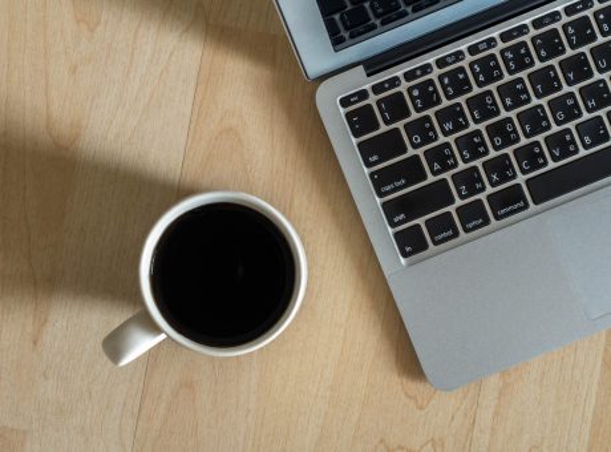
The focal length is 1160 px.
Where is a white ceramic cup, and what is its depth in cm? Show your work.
Location: (153, 317)
Endpoints: (105, 351), (288, 224)
Apparent size = √((288 - 105)² + (351 - 224)²) = 223 px
Physical size ≈ 11.8 cm
Distance from the camera = focal length · physical size / apparent size = 1160 · 11.8 / 223 = 61.4 cm
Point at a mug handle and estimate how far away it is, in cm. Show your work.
Location: (132, 339)
Endpoints: (106, 355), (156, 323)
Apparent size = √((156 - 106)² + (355 - 323)²) = 59 px
Physical size ≈ 3.1 cm
Distance from the camera = focal length · physical size / apparent size = 1160 · 3.1 / 59 = 60.9 cm
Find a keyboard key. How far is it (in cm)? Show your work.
Location: (419, 204)
Endpoints: (385, 216), (450, 190)
Apparent size = √((450 - 385)² + (216 - 190)²) = 70 px
Physical size ≈ 4.0 cm
Distance from the camera = focal length · physical size / apparent size = 1160 · 4.0 / 70 = 66.3 cm
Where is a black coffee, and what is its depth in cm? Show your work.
Location: (222, 274)
Endpoints: (152, 278), (294, 270)
Apparent size = √((294 - 152)² + (278 - 270)²) = 142 px
Physical size ≈ 7.9 cm
Distance from the camera = focal length · physical size / apparent size = 1160 · 7.9 / 142 = 64.5 cm
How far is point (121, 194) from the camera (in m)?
0.68
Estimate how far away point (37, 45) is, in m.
0.69
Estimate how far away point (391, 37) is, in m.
0.66
